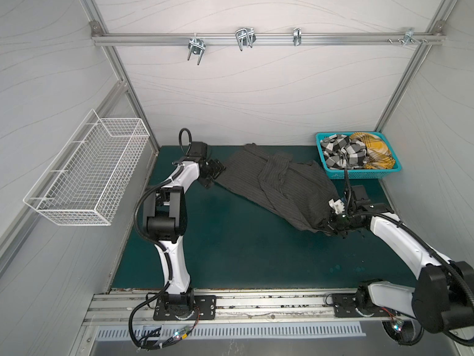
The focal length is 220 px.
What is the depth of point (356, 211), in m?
0.646
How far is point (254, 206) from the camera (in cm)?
103.7
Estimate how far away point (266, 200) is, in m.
1.016
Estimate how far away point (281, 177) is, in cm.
107.6
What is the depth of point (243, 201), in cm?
104.1
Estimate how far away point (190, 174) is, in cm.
68.2
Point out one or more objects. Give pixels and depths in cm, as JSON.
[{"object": "black white checked shirt", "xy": [340, 151], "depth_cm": 111.9}]
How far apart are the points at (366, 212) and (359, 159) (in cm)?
48.4
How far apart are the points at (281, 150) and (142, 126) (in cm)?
70.5
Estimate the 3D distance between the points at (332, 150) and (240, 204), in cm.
53.6
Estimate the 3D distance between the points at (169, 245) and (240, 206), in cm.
50.1
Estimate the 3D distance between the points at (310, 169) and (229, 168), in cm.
40.1
